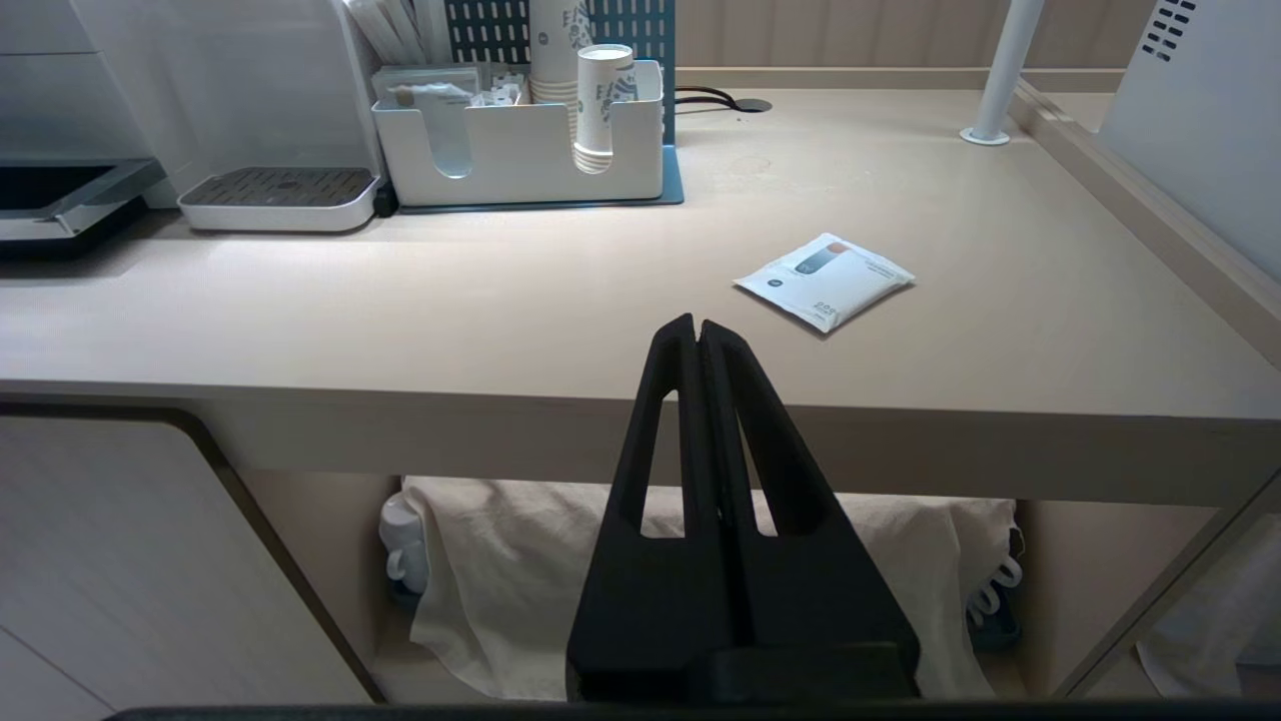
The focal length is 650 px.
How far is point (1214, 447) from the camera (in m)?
0.440
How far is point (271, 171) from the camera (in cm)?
68.9
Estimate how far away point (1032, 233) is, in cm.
60.9
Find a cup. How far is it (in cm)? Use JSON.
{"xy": [606, 61], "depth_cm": 59.9}
